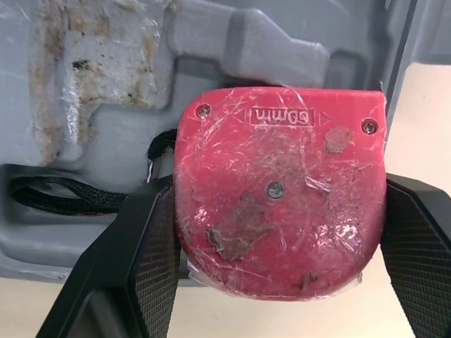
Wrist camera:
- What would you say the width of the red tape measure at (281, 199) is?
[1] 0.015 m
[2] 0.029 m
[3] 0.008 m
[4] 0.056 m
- 4
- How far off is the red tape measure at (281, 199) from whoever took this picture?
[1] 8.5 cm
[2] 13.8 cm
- 1
